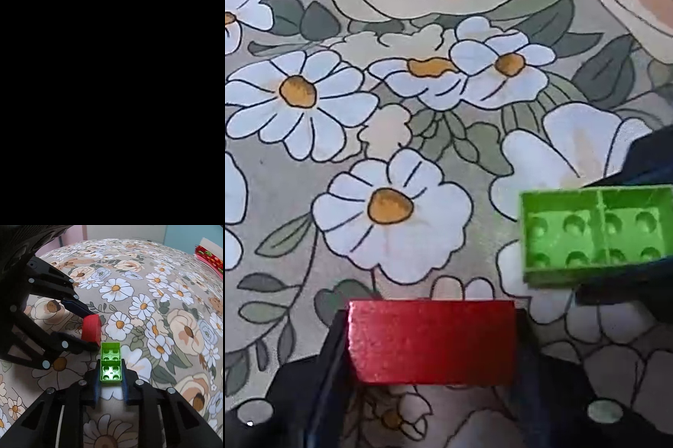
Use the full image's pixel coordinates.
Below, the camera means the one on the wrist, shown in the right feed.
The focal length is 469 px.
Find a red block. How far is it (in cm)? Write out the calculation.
Location: (431, 339)
Edge pixels: (345, 343), (518, 343)
Size in the image = 518 - 345 = 173 px
Actual size ~ 4.0 cm
Depth = focal length * actual size / size in the image = 469 * 4.0 / 173 = 10.8 cm
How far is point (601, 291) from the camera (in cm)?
11.4
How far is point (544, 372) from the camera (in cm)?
9.1
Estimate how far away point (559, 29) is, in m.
0.162
